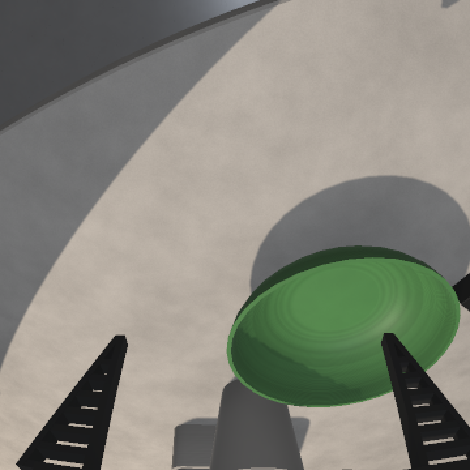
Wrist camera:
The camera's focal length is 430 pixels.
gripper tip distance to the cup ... 241 mm
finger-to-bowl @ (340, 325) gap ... 224 mm
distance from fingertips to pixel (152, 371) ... 281 mm
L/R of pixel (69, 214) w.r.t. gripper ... left
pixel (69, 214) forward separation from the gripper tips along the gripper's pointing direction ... 141 mm
